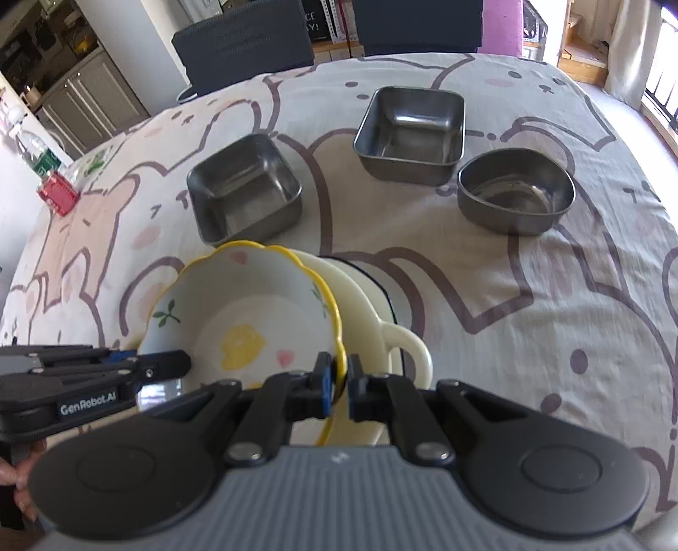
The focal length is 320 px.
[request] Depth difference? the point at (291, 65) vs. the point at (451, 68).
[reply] 0.370 metres
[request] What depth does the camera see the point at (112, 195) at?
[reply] 0.419 metres
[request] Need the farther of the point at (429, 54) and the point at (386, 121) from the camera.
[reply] the point at (429, 54)
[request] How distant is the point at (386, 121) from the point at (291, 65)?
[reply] 0.663 metres
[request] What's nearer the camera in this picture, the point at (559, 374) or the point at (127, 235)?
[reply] the point at (559, 374)
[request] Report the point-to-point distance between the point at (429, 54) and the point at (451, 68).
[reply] 0.066 metres
